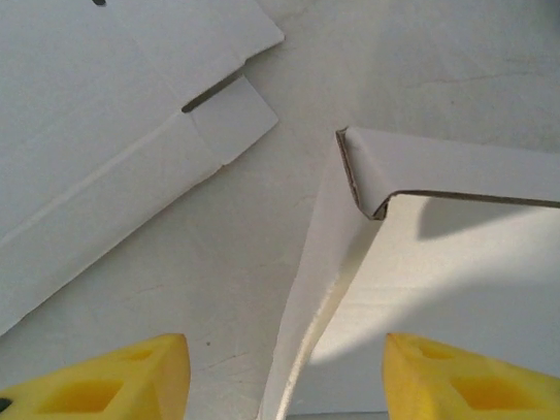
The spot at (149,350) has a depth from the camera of 82 mm.
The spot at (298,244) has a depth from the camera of 167 mm.
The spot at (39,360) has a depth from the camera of 148 mm.
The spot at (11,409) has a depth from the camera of 62 mm.
